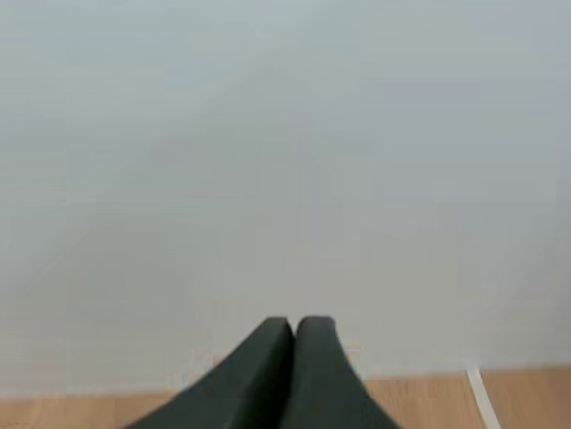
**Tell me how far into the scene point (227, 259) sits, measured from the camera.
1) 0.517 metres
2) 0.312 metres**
1) 0.517 metres

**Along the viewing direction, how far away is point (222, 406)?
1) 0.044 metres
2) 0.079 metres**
2) 0.079 metres

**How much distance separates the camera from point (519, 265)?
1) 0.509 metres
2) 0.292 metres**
1) 0.509 metres

